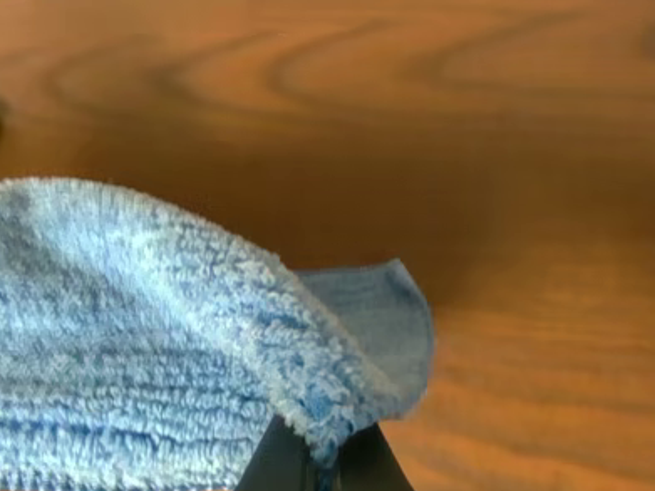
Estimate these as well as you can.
Prompt: How much extra distance from the camera does the spot at [196, 208] have compared with the spot at [428, 279]? Report lengths in cm.
Response: The spot at [196, 208] sits 5.4cm further back.

Prompt: How far is the spot at [134, 46] from where the picture was taken? Report lengths in cm.
Response: Roughly 42.5cm.

Prompt: Depth of the spot at [376, 486] from the viewer? Report lengths in cm.
Response: Its depth is about 6.5cm.

Prompt: Distance of the spot at [588, 285] from the lens? Report lengths in cm.
Response: About 28.5cm.

